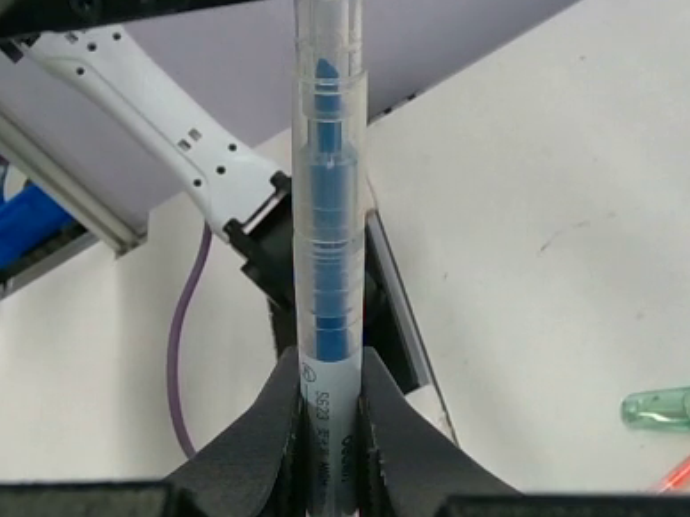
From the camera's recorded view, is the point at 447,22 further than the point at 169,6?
Yes

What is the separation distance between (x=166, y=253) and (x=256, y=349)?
219mm

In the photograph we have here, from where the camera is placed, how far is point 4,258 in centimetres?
106.0

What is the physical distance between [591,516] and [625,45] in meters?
0.673

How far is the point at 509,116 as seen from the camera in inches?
25.52

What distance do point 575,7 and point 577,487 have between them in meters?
0.482

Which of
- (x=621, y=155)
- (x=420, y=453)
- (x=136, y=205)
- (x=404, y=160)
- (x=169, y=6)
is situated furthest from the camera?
(x=136, y=205)

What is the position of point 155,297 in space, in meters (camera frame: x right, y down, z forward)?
(-0.203, 0.042, 0.748)

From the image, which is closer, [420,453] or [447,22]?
[420,453]

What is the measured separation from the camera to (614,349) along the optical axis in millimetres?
465

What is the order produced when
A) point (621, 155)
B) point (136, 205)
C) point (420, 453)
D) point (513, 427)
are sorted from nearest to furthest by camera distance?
point (420, 453) < point (513, 427) < point (621, 155) < point (136, 205)

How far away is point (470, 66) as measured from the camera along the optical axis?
28.40 inches

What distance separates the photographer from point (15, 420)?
2.456 feet

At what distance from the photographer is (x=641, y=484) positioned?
1.335 ft

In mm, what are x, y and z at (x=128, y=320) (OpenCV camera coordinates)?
(-231, 67, 747)

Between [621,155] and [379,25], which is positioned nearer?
[621,155]

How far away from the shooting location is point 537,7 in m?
0.745

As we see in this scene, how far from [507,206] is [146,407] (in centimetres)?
37.7

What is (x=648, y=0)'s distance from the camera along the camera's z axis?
0.647m

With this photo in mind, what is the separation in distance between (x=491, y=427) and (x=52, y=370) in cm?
51.4

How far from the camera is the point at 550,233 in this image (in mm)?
547

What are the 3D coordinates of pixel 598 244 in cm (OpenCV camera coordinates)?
(18.8, -1.1, 51.9)
